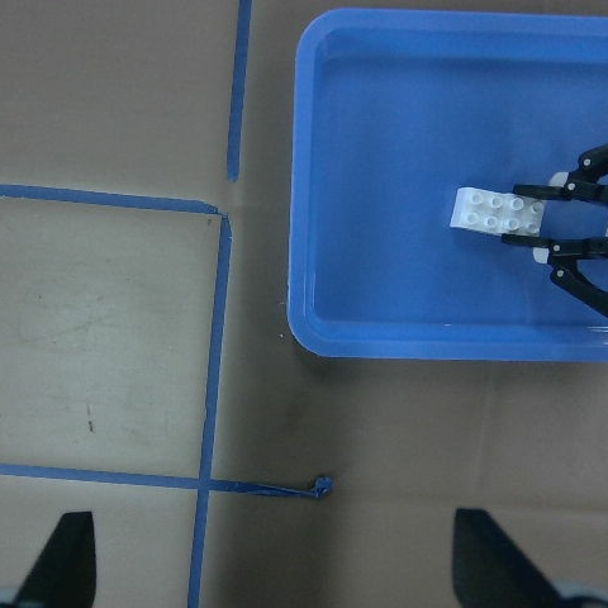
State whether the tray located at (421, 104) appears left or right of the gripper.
right

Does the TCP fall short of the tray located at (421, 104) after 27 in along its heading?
No

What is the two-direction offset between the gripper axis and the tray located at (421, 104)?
Right 5.4 in, then up 7.2 in

